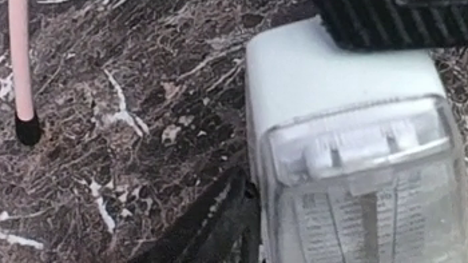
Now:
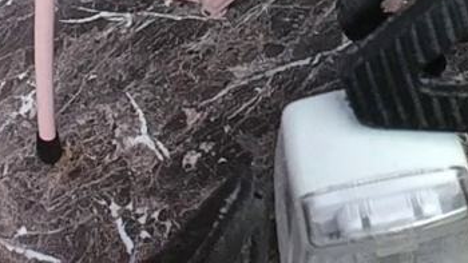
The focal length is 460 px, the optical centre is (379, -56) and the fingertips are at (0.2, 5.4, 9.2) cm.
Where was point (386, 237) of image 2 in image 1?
[359, 173]
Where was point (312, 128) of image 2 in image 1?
[280, 58]
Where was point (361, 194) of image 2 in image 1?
[331, 125]
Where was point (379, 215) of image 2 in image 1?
[351, 149]
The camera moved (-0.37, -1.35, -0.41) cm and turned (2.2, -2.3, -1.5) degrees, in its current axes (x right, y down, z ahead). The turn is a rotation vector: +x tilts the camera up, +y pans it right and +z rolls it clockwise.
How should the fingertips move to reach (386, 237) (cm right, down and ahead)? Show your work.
Same point in image 1: (359, 173)
Lens distortion: too large to triangulate
Estimated depth ≈ 8.0 cm
Right of the camera ≈ 0.1 cm
Down from the camera ≈ 5.9 cm
From the fingertips = (right, down, depth) − fingertips = (0.1, 5.9, 8.0) − (0.2, 5.4, 9.2) = (-0.1, 0.5, -1.2) cm
Would closing now pinch that exact spot? yes
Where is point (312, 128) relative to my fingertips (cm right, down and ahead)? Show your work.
Same point in image 1: (280, 58)
Lens distortion: too large to triangulate
Estimated depth ≈ 9.3 cm
Right of the camera ≈ -1.5 cm
Down from the camera ≈ 4.0 cm
From the fingertips = (right, down, depth) − fingertips = (-1.5, 4.0, 9.3) − (0.2, 5.4, 9.2) = (-1.7, -1.4, 0.1) cm
Would closing now pinch that exact spot? maybe
